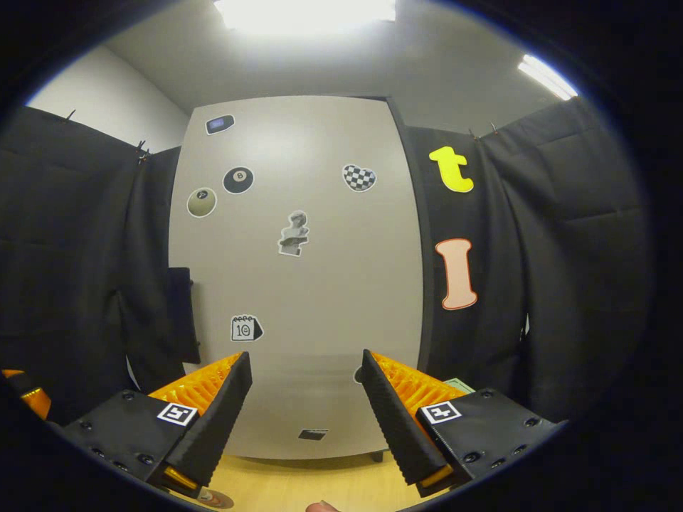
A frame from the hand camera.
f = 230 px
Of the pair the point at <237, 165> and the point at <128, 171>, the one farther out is the point at <128, 171>.
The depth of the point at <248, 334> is 26.5 cm.
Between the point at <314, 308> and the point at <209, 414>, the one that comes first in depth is the point at <209, 414>.
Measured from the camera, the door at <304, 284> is 27.4 cm away.
